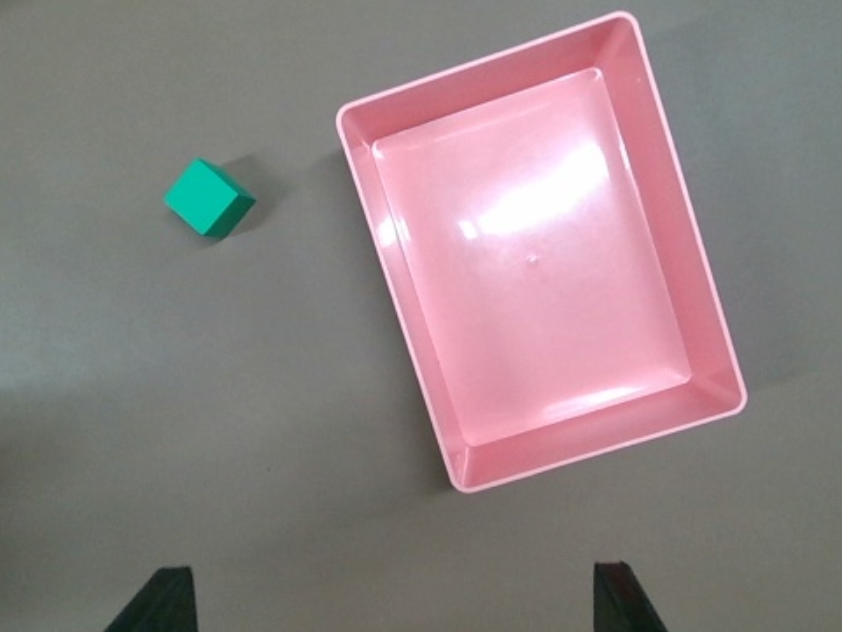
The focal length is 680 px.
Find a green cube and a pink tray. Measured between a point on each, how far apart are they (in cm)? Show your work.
Green cube: pixel (203, 195), depth ~ 58.6 cm
Pink tray: pixel (519, 177), depth ~ 61.3 cm
Offset in the image plane ~ 27.7 cm
Depth offset = 61.3 - 58.6 = 2.7 cm
Total distance = sqrt(offset in the image plane**2 + depth offset**2) = sqrt(27.7**2 + 2.7**2) = 27.8 cm
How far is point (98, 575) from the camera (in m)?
0.67
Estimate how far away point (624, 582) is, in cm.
13.6
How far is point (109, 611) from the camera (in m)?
0.68
